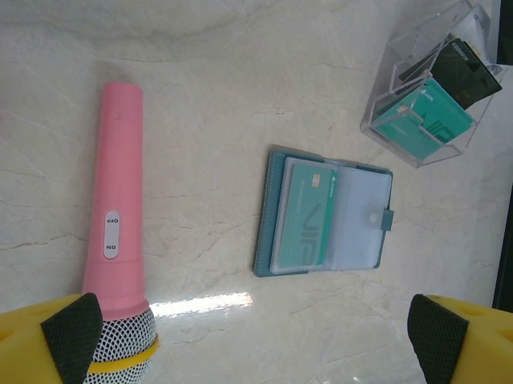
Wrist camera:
whats the distance gripper tips -> the box at (383, 97)
About 0.272 meters
Which one is closer to the fingertips here, the mic at (121, 200) or the holder at (264, 241)?
The mic
